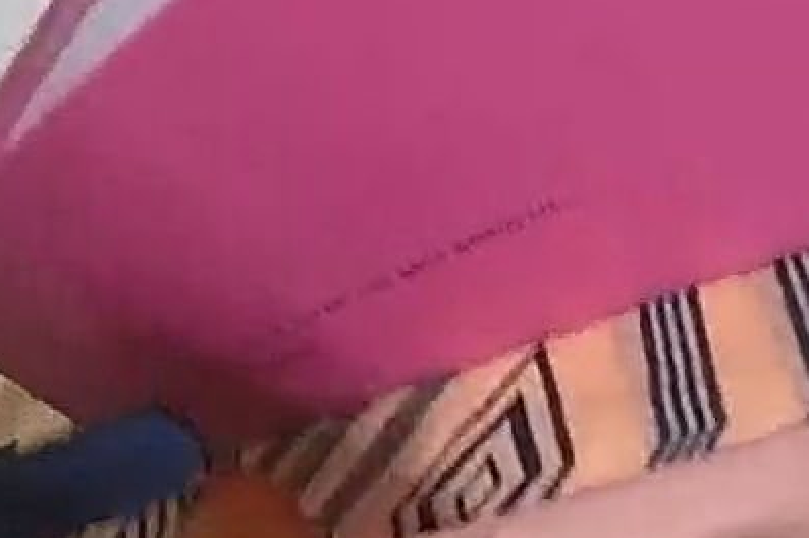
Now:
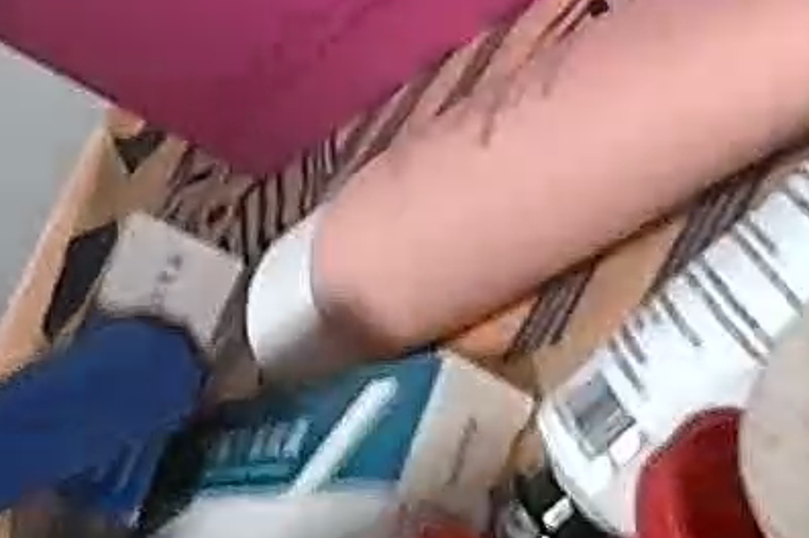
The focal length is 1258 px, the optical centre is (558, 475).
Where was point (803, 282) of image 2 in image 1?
out of view
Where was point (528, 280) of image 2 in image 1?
out of view
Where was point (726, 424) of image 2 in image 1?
out of view
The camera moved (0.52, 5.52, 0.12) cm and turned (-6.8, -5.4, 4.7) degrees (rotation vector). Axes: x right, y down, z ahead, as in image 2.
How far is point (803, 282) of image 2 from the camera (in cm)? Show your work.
In image 1: out of view, so can't triangulate
Estimated depth ≈ 13.5 cm
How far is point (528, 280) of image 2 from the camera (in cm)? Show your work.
In image 1: out of view, so can't triangulate
Estimated depth ≈ 19.4 cm
